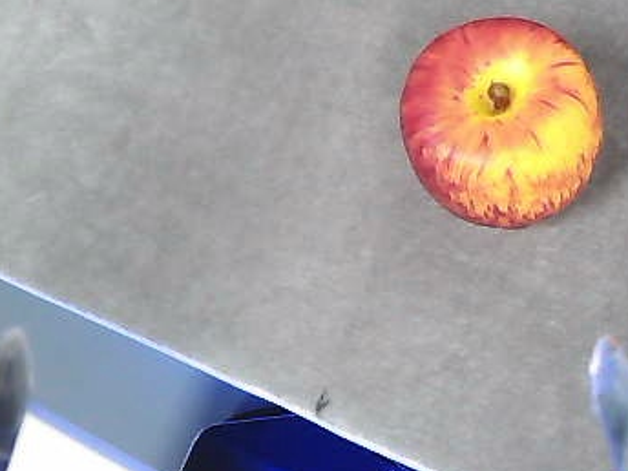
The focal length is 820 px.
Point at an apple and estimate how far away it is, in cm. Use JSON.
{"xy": [499, 99], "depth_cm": 28.0}
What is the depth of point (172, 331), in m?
0.372
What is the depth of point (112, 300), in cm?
38.8
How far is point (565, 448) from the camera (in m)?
0.299
